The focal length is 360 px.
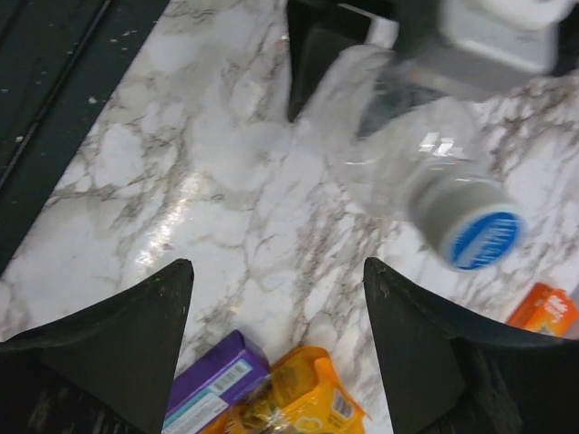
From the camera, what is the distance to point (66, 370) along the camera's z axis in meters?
0.066

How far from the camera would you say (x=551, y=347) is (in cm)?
4.2

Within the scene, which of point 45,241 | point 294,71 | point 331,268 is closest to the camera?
point 294,71

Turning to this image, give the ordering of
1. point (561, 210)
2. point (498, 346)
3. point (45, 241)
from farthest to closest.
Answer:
point (561, 210) → point (45, 241) → point (498, 346)

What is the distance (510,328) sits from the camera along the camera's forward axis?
75 mm

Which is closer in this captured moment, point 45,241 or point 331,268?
point 45,241

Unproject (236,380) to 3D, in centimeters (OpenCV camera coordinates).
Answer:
(-5.6, 17.4, 37.9)

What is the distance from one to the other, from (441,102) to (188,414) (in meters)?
0.382

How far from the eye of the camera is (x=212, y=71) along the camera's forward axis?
1.037 feet

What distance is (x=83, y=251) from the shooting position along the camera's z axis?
0.329 m

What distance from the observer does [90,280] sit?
1.111 feet

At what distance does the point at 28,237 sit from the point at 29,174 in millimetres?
56

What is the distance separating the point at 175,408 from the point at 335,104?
0.347 meters

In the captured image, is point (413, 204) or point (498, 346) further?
point (413, 204)

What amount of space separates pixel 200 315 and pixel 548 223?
499mm

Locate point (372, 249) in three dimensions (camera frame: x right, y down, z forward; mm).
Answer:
(100, 39, 429)

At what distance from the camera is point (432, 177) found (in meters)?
0.118

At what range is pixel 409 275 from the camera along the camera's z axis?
0.460 m

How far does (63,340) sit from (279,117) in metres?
0.304

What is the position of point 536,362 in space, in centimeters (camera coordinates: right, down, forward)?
(3.2, 1.9, 4.5)

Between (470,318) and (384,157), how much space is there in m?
0.074

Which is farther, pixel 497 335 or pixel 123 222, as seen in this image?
pixel 123 222

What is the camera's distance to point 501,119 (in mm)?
429
